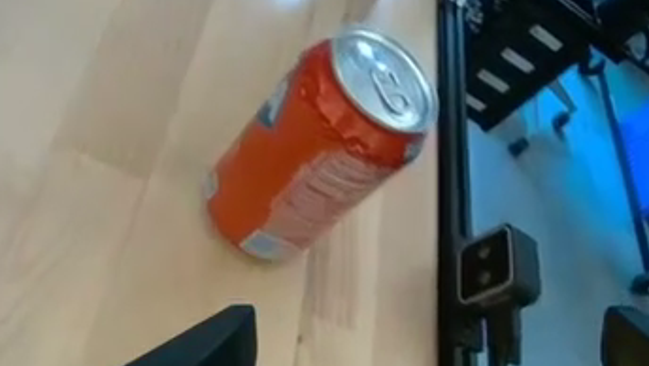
Compute the depth of the spot at (180, 25) in camera coordinates. [meters]
Answer: From the lens, the spot at (180, 25) is about 0.384 metres away.
How far does the spot at (270, 312) lie from the point of view of this shot (meters)?
Answer: Measured from the camera, the spot at (270, 312) is 0.315 metres away.
Which is the far one, the spot at (191, 65) or the spot at (546, 6)?
Answer: Of the spot at (191, 65) and the spot at (546, 6), the one with the larger depth is the spot at (546, 6).
How far into the scene is the spot at (568, 231), counting from the camera (meters)?
Answer: The camera sees the spot at (568, 231) at a depth of 2.052 metres.
does the camera sit more than 0.25 metres from the spot at (65, 59)
Reply YES or NO.
Answer: YES.
In this picture, how far from the camera is the spot at (387, 361) (meters)?
Answer: By my estimate, the spot at (387, 361) is 0.339 metres from the camera.
